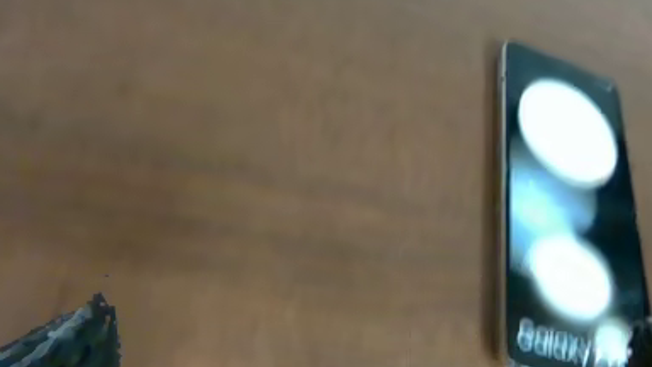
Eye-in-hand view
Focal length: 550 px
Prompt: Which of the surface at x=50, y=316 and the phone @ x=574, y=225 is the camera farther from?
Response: Farther: the phone @ x=574, y=225

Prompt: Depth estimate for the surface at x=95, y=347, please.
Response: Estimated at 9.5 centimeters.

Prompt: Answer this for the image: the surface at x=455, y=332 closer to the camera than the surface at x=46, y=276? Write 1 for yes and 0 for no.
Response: 0

